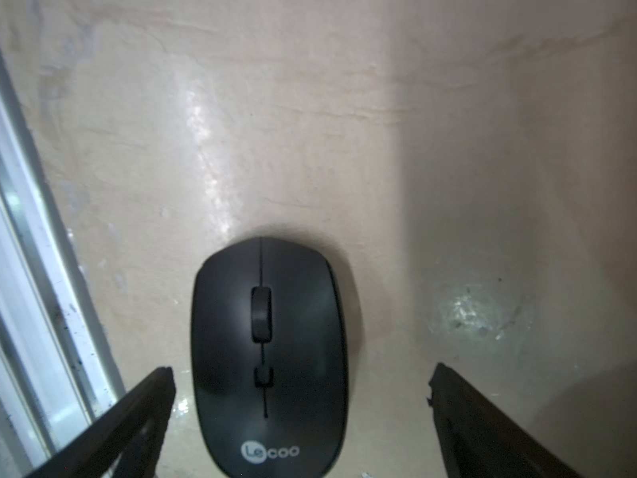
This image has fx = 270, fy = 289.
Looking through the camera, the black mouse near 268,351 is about 95 mm away.
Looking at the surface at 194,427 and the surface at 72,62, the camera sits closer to the surface at 72,62.
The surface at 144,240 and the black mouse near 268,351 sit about 68 mm from each other.
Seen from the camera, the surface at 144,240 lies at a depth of 109 mm.
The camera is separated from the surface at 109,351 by 120 mm.
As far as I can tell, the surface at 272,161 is 103 mm from the camera.
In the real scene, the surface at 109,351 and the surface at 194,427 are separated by 53 mm, point to point.
